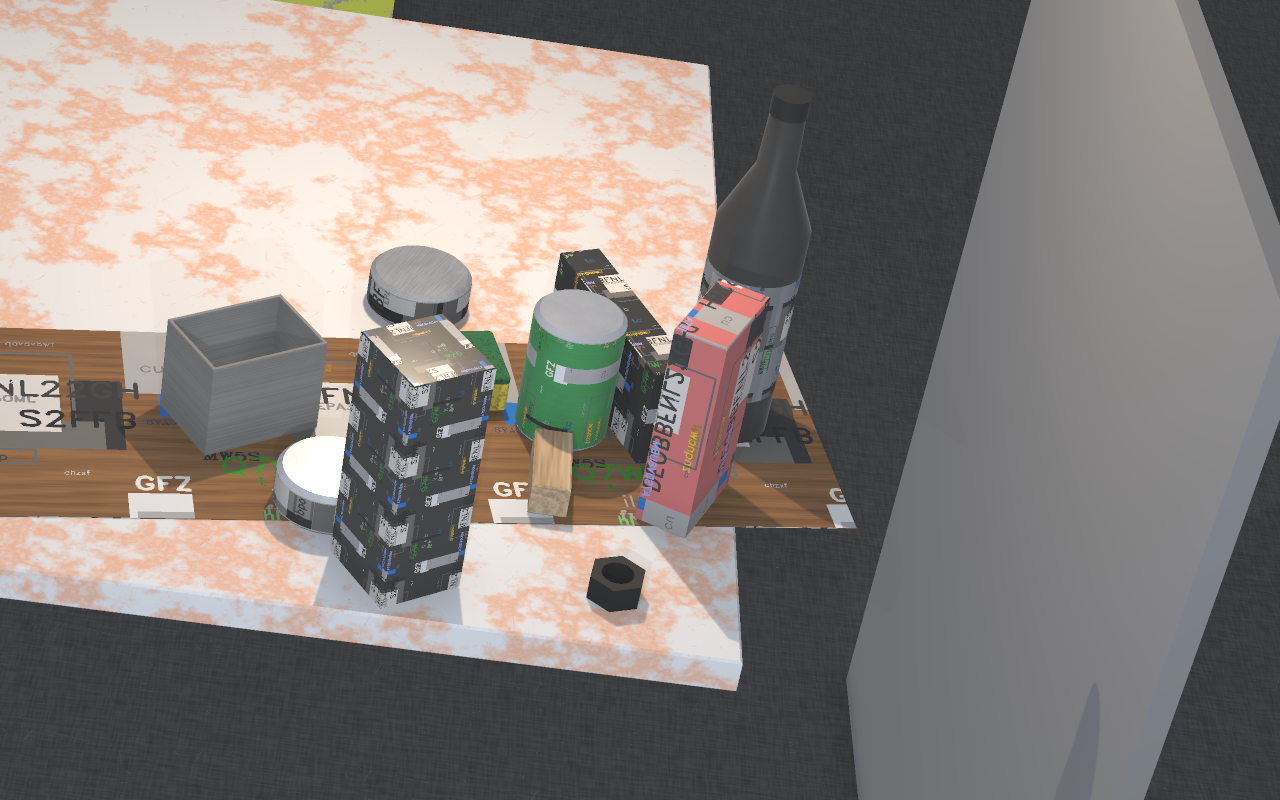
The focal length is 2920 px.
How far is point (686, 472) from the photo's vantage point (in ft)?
7.246

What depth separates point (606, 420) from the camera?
2311mm

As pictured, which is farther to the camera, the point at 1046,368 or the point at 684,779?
the point at 684,779

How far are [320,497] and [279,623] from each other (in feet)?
0.335

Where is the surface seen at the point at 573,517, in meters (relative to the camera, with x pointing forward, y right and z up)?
(2.237, -0.051, -0.090)

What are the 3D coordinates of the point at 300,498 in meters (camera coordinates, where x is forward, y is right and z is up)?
(2.151, -0.250, -0.072)

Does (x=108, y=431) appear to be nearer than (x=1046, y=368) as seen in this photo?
Yes

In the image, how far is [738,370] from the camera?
219.9cm

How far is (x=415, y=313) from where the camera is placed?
94.47 inches

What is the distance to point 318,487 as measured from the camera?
2.155m

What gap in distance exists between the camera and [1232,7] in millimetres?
5059

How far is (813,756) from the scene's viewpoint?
3233 mm

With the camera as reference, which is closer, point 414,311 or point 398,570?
point 398,570

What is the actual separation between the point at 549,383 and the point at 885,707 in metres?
0.962

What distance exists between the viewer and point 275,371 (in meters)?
2.217

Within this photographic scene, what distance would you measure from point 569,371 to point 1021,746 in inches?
21.78

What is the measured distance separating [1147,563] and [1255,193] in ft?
0.975
